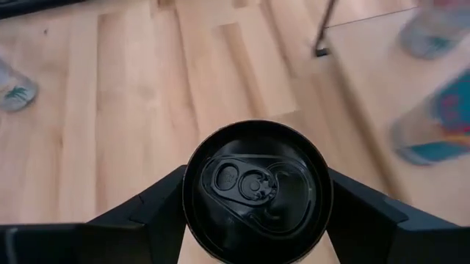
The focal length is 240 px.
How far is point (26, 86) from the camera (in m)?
0.329
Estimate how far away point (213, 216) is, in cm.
8.6
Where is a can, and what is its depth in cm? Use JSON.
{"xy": [431, 130], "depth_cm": 19.6}
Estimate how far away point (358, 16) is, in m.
0.366
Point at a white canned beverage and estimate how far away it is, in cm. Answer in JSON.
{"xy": [18, 88], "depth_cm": 31.9}
